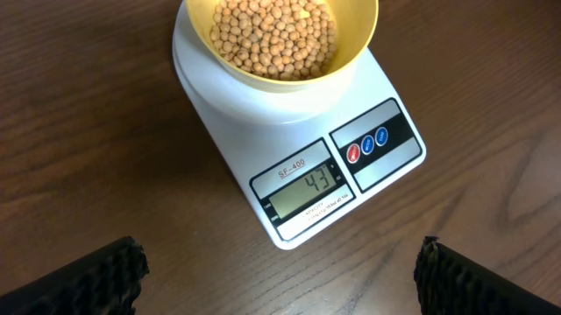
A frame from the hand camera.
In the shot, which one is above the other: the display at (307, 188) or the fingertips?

the display at (307, 188)

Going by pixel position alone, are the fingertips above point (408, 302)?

yes

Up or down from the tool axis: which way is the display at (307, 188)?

down

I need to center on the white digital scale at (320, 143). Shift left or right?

right

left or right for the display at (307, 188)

right

